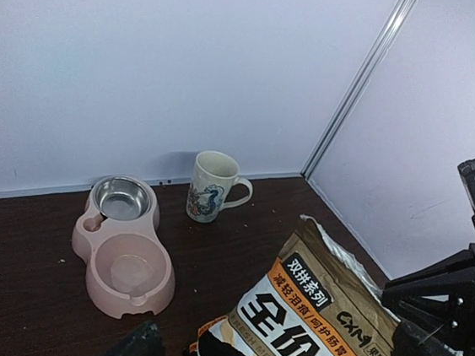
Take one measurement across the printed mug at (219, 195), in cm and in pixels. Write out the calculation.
Real size ≈ 14.8 cm
Opposite edges: (214, 220), (228, 155)
Apparent size = √((228 - 214)² + (220 - 155)²) = 66 px
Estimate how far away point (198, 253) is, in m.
0.55
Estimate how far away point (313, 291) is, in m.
0.24
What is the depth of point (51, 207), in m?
0.45
